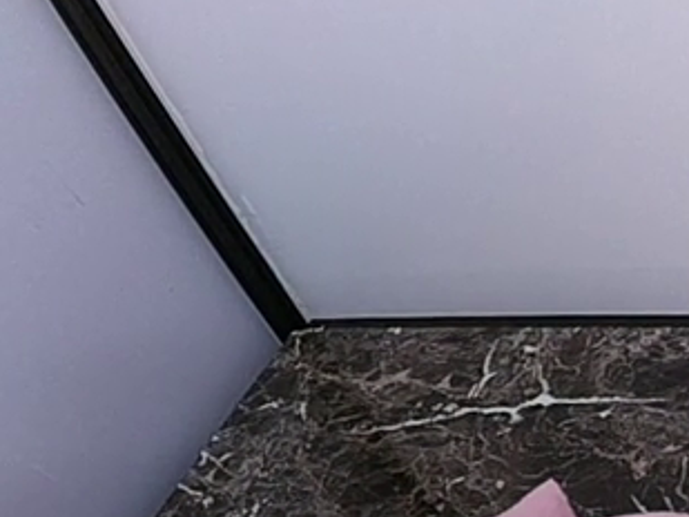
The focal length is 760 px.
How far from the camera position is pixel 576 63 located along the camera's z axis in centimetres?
52.2

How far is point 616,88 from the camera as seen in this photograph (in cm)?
51.7

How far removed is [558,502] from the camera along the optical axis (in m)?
0.208

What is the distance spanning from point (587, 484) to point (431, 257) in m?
0.302

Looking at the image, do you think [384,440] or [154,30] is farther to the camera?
[154,30]

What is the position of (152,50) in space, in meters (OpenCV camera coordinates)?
(-0.198, -0.217, 0.757)

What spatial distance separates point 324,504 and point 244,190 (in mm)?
362

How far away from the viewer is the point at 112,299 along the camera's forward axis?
76.7cm

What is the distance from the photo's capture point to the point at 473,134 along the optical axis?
0.616 metres

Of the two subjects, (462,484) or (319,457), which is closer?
(462,484)

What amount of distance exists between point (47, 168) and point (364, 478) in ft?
1.410

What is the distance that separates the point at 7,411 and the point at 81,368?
0.295 feet

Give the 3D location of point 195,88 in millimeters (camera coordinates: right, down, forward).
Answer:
(-152, -174, 758)

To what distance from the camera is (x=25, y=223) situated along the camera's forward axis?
0.700 metres

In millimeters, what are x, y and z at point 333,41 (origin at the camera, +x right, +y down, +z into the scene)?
(-12, -183, 630)

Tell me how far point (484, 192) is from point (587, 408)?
0.677 feet

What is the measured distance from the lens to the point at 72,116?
0.748m

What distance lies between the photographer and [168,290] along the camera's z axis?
0.821m

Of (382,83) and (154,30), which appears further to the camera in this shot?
(154,30)

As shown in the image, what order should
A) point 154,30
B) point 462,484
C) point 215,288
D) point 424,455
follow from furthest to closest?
point 215,288, point 154,30, point 424,455, point 462,484

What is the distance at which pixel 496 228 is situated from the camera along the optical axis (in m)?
0.665

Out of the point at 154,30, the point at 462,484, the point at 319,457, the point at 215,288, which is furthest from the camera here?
the point at 215,288

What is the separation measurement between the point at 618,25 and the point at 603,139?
0.096m
